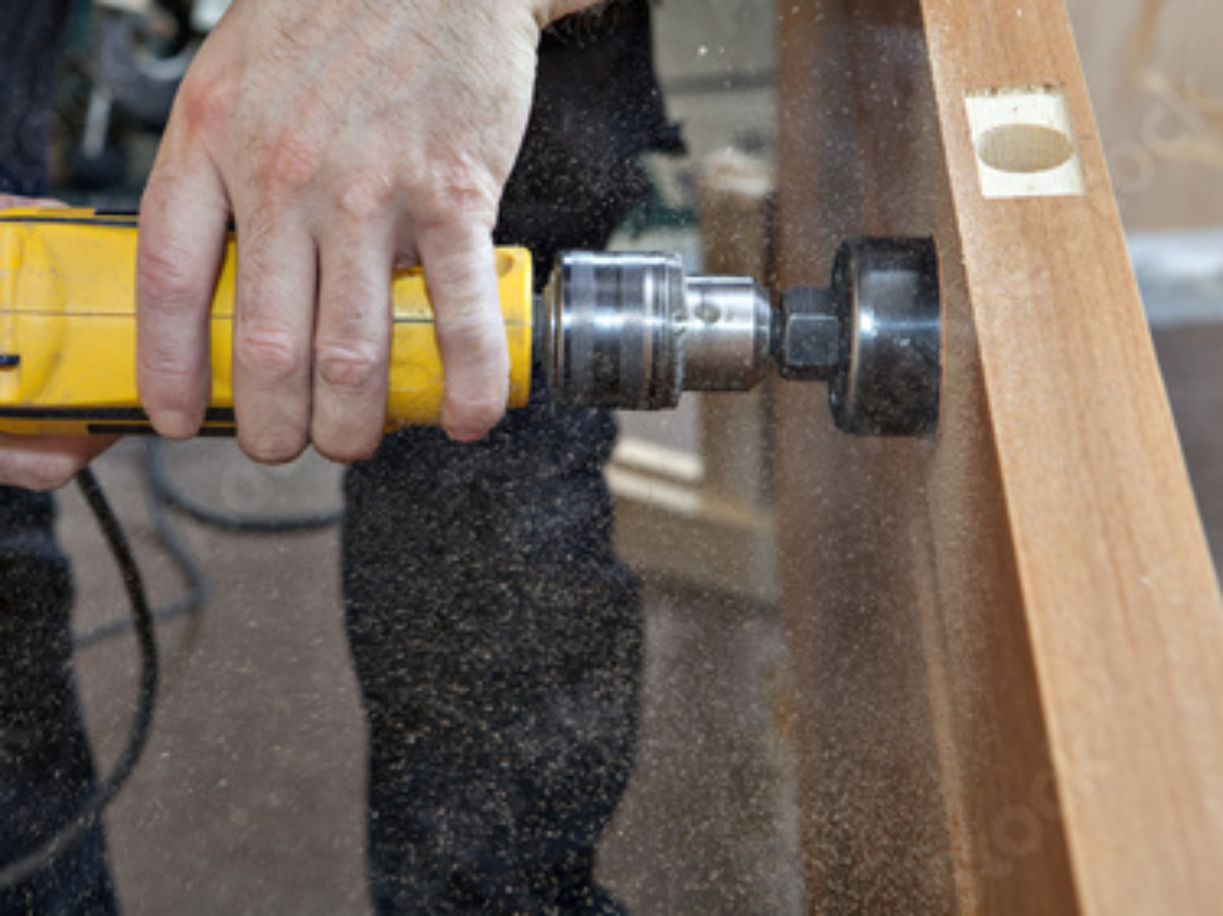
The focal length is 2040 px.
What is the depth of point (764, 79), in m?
0.741
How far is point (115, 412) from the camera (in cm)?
64.2
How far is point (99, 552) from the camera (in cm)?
72.8
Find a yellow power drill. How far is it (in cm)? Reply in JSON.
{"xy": [578, 327], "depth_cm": 59.7}
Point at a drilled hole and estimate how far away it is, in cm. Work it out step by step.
Pixel: (1025, 148)
Endpoints: (976, 148), (1074, 148)
Apparent span = 1074 − 976 = 98 px
True span ≈ 2.7 cm
Distance from the camera = focal length × true span ÷ apparent span = 2040 × 2.7 ÷ 98 = 56.2 cm
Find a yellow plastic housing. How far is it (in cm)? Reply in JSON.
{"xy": [76, 327], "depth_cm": 62.6}
